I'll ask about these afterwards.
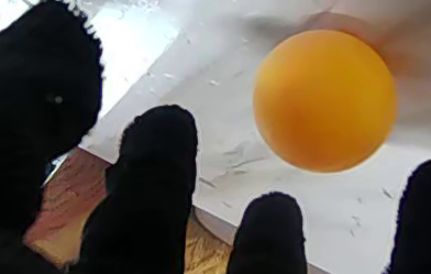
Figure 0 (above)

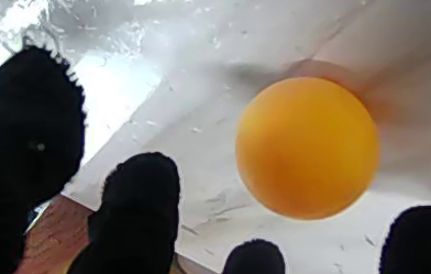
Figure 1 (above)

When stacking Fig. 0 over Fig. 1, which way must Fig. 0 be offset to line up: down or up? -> Down.
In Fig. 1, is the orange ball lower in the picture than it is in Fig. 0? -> Yes.
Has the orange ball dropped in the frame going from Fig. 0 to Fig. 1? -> Yes.
